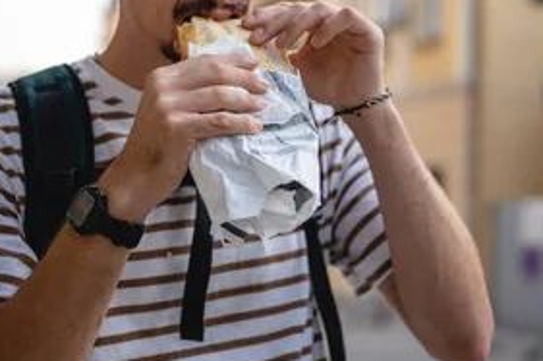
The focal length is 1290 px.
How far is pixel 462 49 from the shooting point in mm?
23570

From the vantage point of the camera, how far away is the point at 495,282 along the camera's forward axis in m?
22.6

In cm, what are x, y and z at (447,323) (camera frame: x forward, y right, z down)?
(194, 26, 21)

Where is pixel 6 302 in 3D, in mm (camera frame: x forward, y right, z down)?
(1640, -336, 154)

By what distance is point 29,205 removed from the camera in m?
1.75

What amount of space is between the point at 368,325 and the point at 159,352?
2006cm

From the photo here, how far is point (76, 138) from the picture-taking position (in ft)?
5.79

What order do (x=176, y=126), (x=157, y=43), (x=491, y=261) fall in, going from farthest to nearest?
1. (x=491, y=261)
2. (x=157, y=43)
3. (x=176, y=126)

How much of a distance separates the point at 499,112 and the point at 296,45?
22165 mm

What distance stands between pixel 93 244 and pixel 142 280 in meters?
0.23

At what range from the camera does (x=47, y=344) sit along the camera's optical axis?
1.57m

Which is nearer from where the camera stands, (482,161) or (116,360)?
(116,360)

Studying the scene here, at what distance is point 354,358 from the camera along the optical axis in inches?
641

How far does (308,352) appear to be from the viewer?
189cm

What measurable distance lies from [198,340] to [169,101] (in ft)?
1.31

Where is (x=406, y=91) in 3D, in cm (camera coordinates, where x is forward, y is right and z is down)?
(2540, 268, -176)

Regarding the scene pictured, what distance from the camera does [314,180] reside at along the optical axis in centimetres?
164

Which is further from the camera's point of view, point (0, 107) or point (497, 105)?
point (497, 105)

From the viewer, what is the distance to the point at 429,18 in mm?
25038

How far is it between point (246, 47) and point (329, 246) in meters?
0.50

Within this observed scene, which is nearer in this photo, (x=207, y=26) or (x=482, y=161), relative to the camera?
(x=207, y=26)

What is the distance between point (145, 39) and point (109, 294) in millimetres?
456

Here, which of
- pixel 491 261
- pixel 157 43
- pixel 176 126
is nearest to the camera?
pixel 176 126
